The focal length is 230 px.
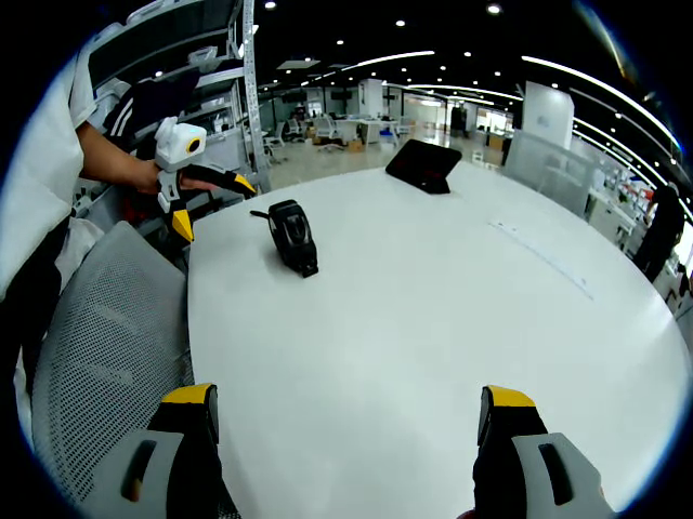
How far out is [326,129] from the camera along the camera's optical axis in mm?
3988

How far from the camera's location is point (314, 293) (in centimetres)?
28.4

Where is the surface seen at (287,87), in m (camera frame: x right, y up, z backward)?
(-1.541, 4.651, -4.102)

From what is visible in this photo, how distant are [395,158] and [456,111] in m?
5.968

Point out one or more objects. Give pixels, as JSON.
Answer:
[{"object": "grey mesh chair", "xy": [97, 357]}]

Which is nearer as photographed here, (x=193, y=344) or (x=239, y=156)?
(x=193, y=344)

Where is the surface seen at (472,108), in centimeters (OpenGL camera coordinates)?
(315.8, 428.1, -410.7)

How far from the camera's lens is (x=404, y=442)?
0.493ft

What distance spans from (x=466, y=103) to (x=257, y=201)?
6.463 m

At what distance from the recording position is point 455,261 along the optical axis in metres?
0.326

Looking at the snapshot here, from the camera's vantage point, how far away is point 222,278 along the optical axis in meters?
0.313

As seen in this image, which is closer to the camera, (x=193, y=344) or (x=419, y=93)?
(x=193, y=344)

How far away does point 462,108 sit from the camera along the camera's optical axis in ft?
13.916

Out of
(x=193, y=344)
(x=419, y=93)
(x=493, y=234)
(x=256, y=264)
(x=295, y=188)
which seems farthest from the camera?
(x=419, y=93)

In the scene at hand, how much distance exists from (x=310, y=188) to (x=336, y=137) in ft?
14.209

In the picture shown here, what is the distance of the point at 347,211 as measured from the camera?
450 millimetres

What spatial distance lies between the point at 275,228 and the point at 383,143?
4863 mm

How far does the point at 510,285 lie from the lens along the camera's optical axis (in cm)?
28.2
